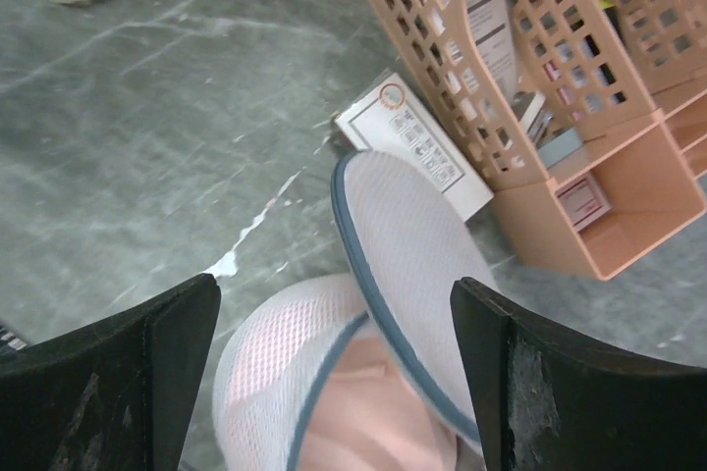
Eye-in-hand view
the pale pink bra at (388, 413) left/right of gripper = right
